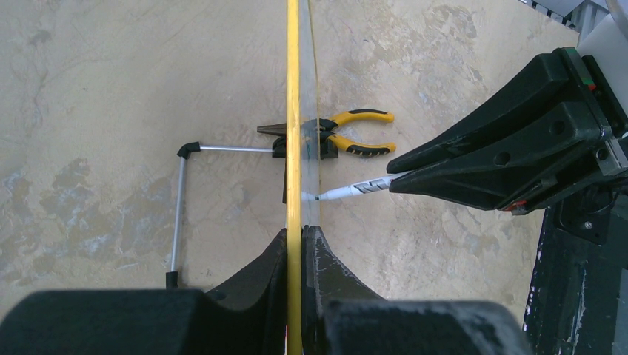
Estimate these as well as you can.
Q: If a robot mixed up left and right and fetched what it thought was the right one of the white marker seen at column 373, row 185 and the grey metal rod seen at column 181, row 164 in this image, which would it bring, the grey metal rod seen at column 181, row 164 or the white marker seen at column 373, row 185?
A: The grey metal rod.
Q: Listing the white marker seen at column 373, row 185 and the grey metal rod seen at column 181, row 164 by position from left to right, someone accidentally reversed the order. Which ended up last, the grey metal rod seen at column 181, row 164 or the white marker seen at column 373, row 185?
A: The grey metal rod.
